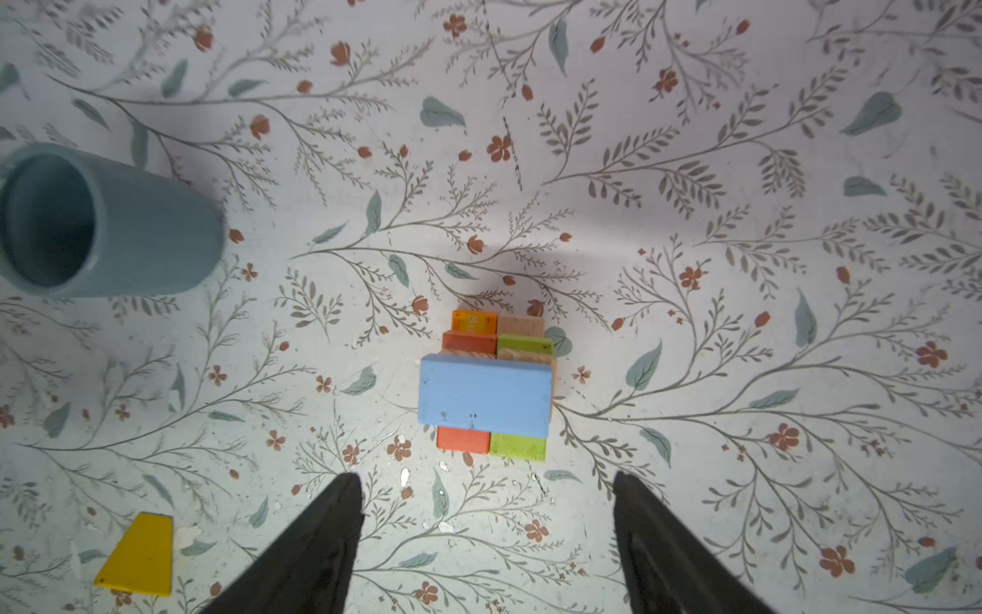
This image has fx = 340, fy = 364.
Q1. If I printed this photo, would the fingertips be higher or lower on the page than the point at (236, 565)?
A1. The fingertips are higher in the photo.

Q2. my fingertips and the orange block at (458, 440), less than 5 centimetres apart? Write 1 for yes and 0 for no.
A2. 0

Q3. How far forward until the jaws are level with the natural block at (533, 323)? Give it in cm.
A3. Still 12.0 centimetres.

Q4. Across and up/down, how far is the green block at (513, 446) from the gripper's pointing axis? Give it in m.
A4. To center the green block at (513, 446) on the tool axis, the gripper moves 0.015 metres to the right and 0.061 metres down.

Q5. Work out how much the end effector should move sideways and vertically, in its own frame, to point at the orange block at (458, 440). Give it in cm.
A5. Move the gripper 1.4 centimetres to the left and 6.1 centimetres down.

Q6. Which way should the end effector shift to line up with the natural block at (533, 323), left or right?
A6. Pretty sure it's right.

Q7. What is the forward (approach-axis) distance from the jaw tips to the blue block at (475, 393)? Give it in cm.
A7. It's 5.9 centimetres.

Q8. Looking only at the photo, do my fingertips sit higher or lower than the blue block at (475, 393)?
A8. The fingertips are lower in the photo.

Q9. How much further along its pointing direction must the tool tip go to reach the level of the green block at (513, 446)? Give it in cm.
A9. 6.9 centimetres in the pointing direction.

